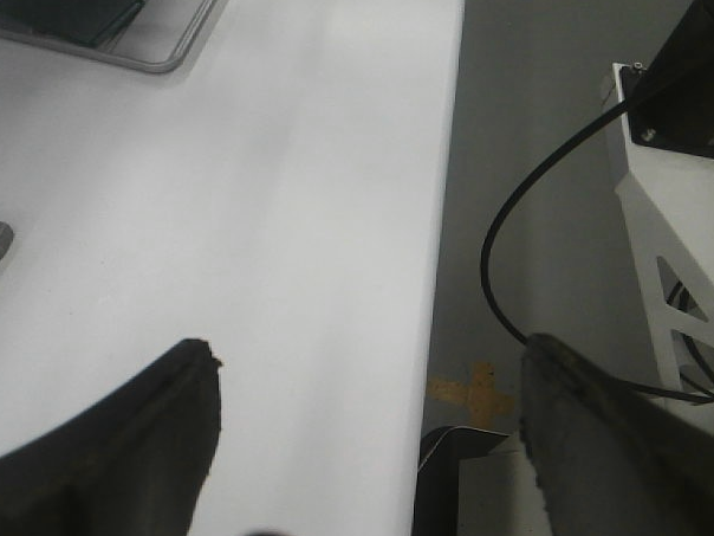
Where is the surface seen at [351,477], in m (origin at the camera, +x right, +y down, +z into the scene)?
(-0.002, 0.091, 0.260)

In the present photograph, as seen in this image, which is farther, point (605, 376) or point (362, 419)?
point (362, 419)

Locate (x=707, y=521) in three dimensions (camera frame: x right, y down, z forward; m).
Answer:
(0.038, 0.027, 0.063)

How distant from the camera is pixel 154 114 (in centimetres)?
35.3

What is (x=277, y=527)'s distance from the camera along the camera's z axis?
24.6cm

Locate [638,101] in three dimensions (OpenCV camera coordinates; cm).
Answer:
(18.0, -10.7, 36.7)

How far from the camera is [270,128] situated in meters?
0.360

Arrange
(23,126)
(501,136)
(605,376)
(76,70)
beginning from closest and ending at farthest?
(605,376) < (23,126) < (76,70) < (501,136)

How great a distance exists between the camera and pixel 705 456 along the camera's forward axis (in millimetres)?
72

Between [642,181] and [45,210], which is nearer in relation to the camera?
[45,210]

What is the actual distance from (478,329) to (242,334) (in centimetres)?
93.4

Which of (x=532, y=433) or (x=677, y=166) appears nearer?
(x=532, y=433)

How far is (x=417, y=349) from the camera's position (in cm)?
29.6

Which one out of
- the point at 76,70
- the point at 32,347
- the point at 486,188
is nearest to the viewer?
the point at 32,347

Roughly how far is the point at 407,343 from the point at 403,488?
68 mm

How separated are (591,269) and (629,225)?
946mm

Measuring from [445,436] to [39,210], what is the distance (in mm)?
705

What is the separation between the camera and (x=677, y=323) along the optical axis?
0.435 m

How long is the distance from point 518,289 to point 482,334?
154 mm

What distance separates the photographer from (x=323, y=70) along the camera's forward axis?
15.53 inches

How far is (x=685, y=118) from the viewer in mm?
384

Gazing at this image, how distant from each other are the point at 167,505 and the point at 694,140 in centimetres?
42.1

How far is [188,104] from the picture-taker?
361 mm
